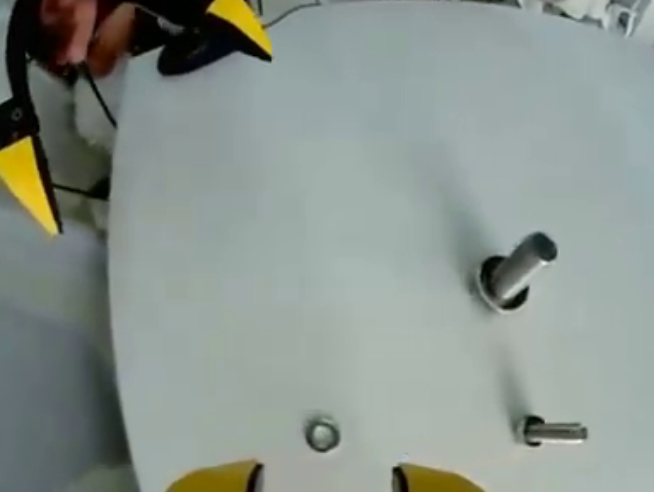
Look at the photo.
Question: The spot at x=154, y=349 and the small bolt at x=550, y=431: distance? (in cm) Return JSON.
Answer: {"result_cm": 23.5}

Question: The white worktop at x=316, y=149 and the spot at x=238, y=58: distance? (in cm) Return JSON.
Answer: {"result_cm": 15.8}

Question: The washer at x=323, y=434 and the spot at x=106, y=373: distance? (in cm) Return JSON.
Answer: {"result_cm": 15.7}

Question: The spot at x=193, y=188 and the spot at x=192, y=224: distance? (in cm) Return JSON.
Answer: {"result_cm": 3.2}

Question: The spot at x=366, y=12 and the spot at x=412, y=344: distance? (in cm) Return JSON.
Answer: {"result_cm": 37.6}

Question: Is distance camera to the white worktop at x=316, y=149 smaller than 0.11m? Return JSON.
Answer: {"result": false}

